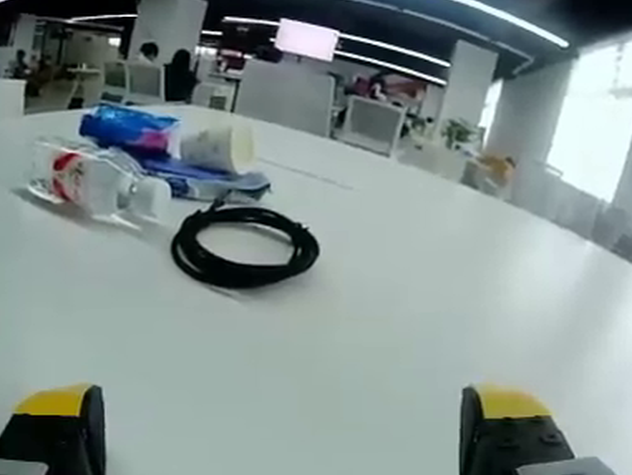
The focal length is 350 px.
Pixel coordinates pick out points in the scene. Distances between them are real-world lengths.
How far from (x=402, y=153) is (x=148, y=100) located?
97.12 inches

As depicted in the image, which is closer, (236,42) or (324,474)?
(324,474)

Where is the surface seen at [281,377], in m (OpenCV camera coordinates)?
(-0.018, 0.076, 0.180)

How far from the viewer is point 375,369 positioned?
0.206 m

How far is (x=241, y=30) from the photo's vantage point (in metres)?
3.630

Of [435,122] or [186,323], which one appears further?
[435,122]

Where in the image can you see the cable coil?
(244, 244)

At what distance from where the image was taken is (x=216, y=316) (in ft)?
0.694

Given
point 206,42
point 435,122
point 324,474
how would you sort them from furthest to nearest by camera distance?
point 435,122 > point 206,42 > point 324,474

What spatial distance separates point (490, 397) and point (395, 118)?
110.75 inches

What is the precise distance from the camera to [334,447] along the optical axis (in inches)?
5.77

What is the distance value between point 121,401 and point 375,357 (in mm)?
153

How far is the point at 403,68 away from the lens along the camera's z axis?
532.2cm

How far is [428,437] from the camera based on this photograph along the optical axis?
0.536ft

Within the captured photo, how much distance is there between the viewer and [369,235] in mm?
418

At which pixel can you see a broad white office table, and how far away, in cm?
(410, 379), 20.5 cm

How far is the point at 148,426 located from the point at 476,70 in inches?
255.49

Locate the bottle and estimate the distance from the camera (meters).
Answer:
[90,181], 0.252 meters

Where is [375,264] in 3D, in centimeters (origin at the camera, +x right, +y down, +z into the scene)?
(6.0, 2.7, 34.7)

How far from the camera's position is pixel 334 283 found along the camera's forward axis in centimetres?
29.2
